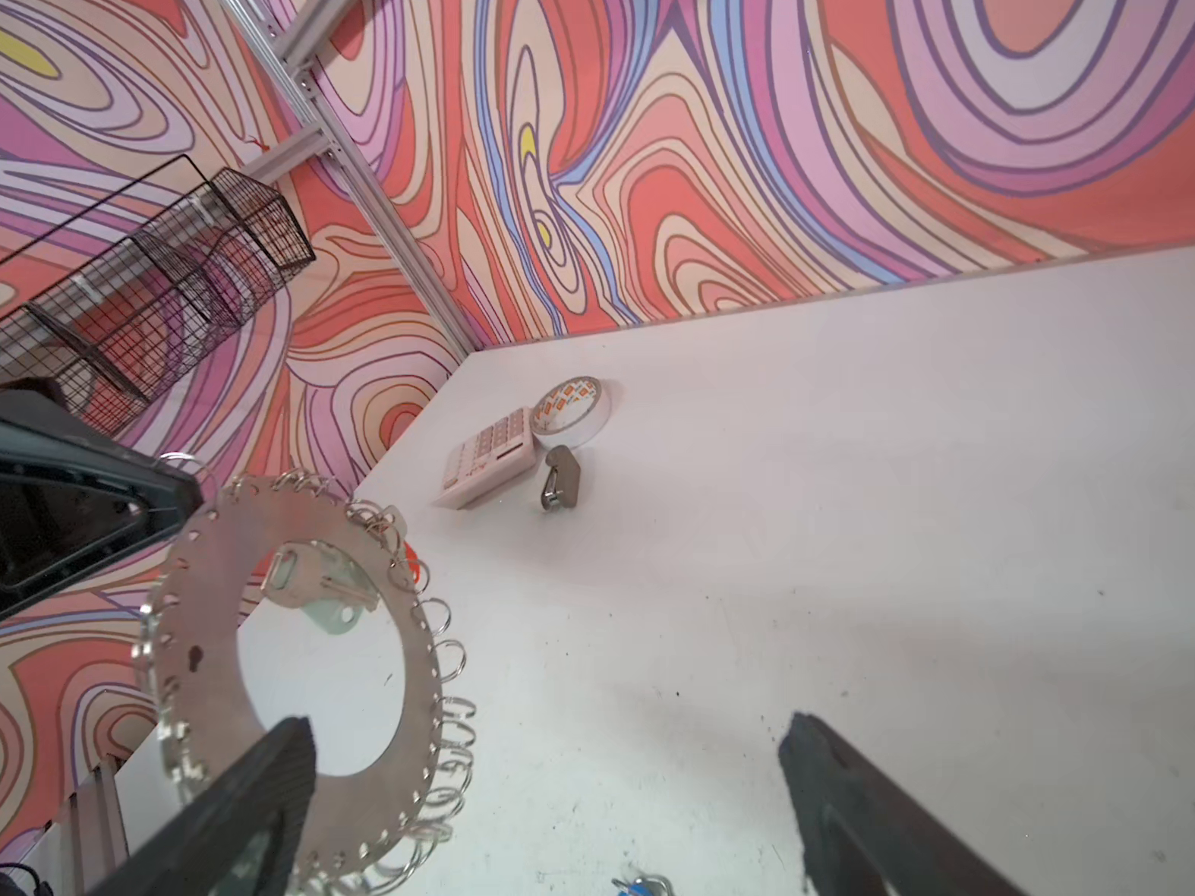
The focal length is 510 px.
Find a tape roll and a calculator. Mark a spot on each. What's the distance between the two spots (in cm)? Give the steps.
Tape roll: at (574, 409), depth ≈ 55.6 cm
Calculator: at (493, 457), depth ≈ 56.3 cm
Offset across the image ≈ 10.2 cm
Depth offset = 56.3 − 55.6 = 0.7 cm
Distance = √(offset across the image² + depth offset²) = √(10.2² + 0.7²) = 10.2 cm
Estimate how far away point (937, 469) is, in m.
0.323
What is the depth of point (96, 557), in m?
0.175
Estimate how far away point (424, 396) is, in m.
0.885
